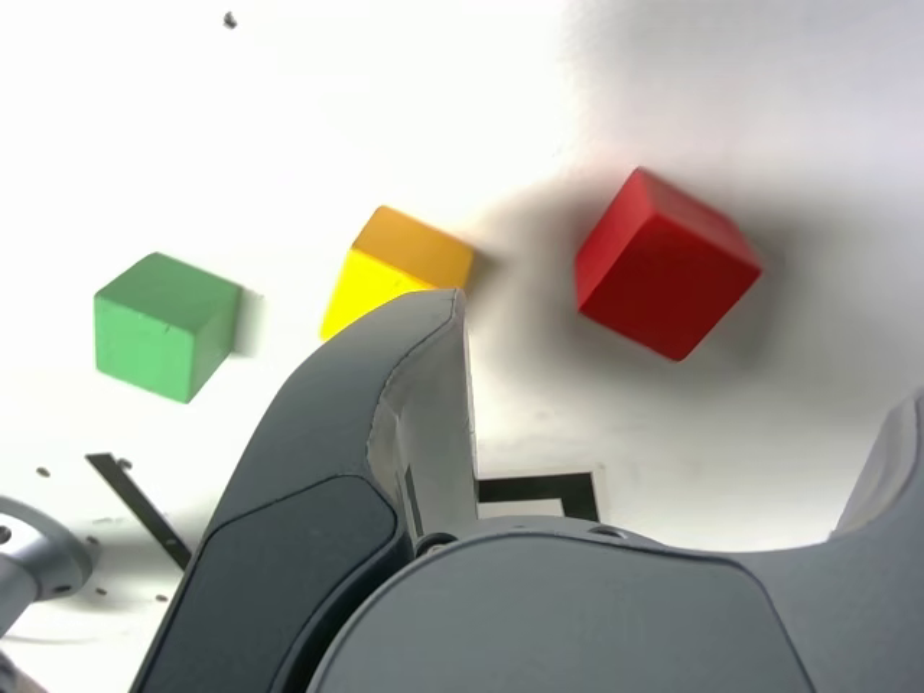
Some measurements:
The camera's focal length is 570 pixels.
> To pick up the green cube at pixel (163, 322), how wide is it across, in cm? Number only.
6
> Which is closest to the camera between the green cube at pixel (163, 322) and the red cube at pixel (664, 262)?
red cube
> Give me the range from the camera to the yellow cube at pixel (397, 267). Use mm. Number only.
184
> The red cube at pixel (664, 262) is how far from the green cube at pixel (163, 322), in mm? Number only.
178
